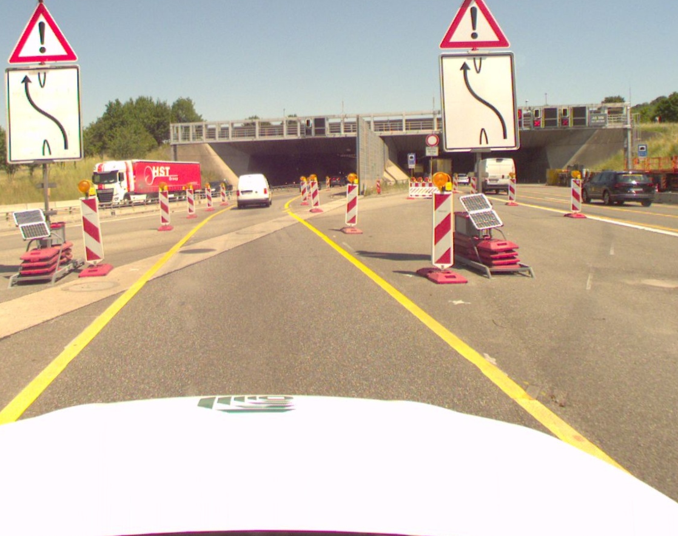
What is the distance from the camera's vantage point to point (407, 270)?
9686 mm

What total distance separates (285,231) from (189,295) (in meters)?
8.49

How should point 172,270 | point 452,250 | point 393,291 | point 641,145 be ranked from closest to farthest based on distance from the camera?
1. point 393,291
2. point 172,270
3. point 452,250
4. point 641,145

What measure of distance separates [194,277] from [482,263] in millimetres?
4340

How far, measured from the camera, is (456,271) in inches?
366

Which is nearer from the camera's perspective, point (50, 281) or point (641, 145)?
point (50, 281)

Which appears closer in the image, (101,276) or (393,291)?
(393,291)

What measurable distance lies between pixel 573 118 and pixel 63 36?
6821 cm

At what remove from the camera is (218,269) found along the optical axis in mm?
9511

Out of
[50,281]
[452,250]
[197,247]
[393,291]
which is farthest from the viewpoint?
[197,247]

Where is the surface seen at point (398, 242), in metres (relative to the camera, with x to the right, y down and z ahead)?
(1.16, -0.59, 13.28)

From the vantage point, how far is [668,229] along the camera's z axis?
16598 mm

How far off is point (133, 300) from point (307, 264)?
3660 millimetres

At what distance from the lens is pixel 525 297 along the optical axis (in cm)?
775

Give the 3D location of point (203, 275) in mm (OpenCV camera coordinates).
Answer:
(-2116, 122, 8859)

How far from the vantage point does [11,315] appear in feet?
20.2

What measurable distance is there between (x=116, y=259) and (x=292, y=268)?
375cm

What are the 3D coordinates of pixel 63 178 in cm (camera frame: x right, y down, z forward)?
(-2886, -889, 5697)

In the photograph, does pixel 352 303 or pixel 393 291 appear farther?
pixel 393 291

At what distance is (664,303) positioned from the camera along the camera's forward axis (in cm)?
758

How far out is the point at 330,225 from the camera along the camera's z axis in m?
17.4

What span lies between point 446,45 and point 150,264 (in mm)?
6181

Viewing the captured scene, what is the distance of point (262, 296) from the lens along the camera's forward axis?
24.5ft
